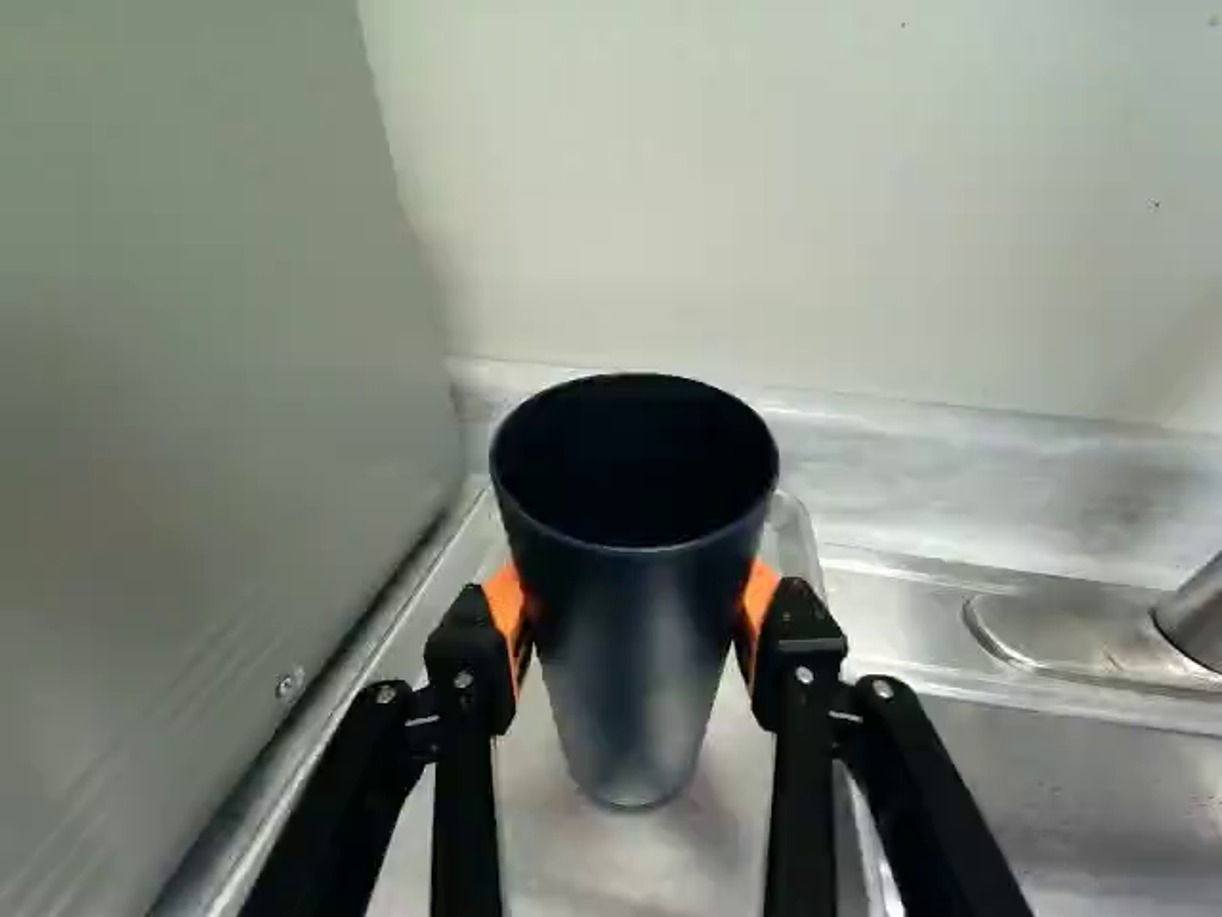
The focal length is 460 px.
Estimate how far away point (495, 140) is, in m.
0.274
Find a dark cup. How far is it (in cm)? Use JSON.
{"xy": [634, 478], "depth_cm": 16.3}
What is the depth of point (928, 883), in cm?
8.6
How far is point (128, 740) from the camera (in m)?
0.146
